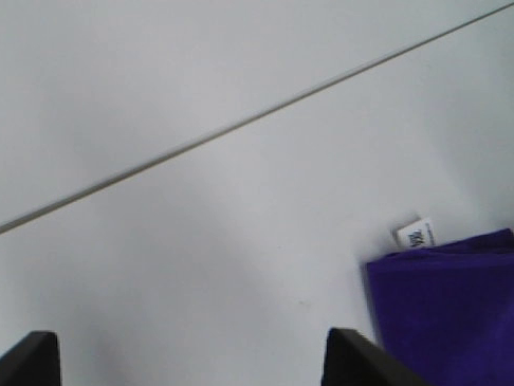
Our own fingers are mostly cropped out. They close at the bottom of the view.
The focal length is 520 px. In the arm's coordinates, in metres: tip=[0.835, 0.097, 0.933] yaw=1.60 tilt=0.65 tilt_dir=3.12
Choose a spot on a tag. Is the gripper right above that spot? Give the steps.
Tag: at (414, 234)
Going straight down, the gripper lands at: (168, 376)
Gap right in the picture: about 0.168 m
Gap up in the picture: about 0.096 m
Picture right, in the arm's axes = (cos(yaw), sin(yaw)) = (cos(1.60), sin(1.60)) = (-0.029, 1.000)
Picture up, in the arm's axes = (-sin(yaw), cos(yaw)) = (-1.000, -0.029)
Move = gap right * picture right + gap up * picture up = 0.168 * (-0.029, 1.000) + 0.096 * (-1.000, -0.029) = (-0.101, 0.165) m
New position = tip + move = (0.835, 0.097) + (-0.101, 0.165) = (0.734, 0.262) m
Length of the move = sqrt((-0.101)^2 + 0.165^2) = 0.193 m
Lined up (within 0.02 m)? 0.193 >= 0.02, so no
